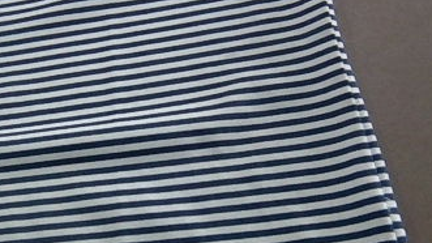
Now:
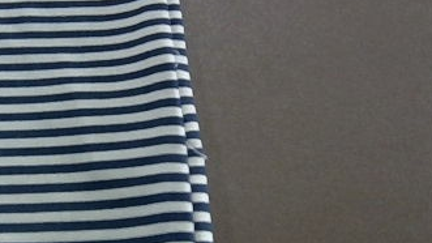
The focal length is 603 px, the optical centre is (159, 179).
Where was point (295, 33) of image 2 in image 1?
out of view
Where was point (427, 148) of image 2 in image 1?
out of view
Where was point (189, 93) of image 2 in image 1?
[403, 233]
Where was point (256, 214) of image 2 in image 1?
out of view
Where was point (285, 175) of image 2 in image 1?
out of view
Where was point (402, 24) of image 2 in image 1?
out of view
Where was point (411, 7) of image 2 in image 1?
out of view
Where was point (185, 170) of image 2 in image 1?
out of view
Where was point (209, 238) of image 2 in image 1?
out of view
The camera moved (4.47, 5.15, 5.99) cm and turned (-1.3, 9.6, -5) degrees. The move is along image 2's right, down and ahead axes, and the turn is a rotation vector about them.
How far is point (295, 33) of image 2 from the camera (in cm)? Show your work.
Match in image 1: out of view, so can't triangulate
Depth ≈ 21.6 cm
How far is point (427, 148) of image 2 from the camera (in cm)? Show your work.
Match in image 1: out of view, so can't triangulate
Depth ≈ 20.1 cm
